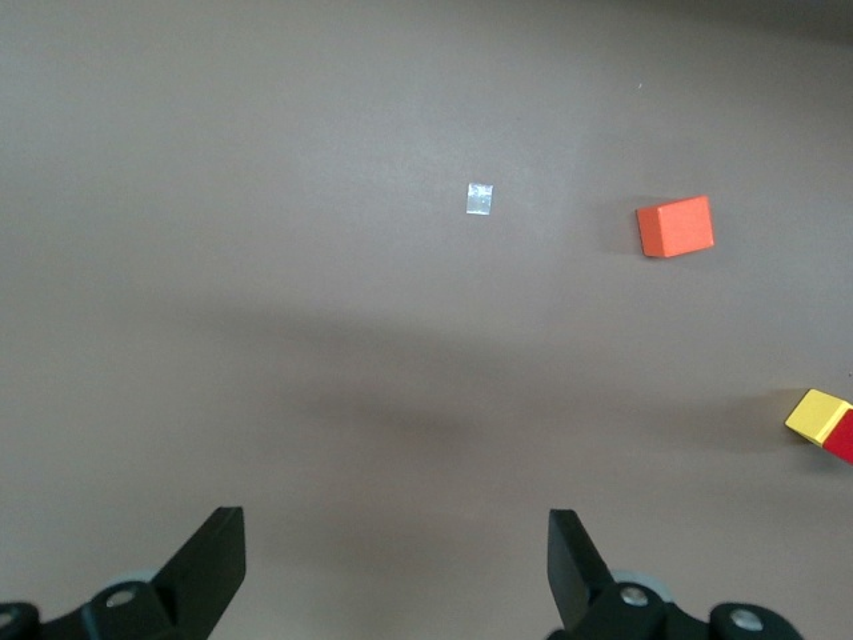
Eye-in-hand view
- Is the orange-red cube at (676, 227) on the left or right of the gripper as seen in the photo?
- right
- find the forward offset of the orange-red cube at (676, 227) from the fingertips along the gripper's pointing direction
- ~33.6 cm
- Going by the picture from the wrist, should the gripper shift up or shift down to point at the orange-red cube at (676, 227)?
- up
